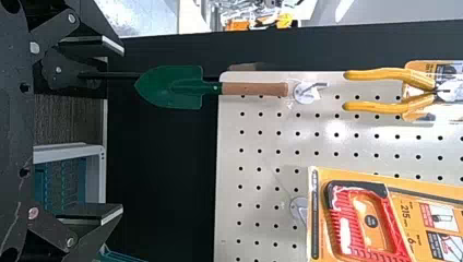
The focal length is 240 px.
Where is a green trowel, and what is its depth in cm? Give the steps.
Location: (168, 86)
Edges: (135, 87), (287, 87)
Apparent size = 287 - 135 = 152 px
Actual size ≈ 20.5 cm
Distance = focal length · actual size / apparent size = 240 · 20.5 / 152 = 32.4 cm
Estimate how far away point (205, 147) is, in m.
0.442
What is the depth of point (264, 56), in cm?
43.3
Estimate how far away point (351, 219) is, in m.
0.267
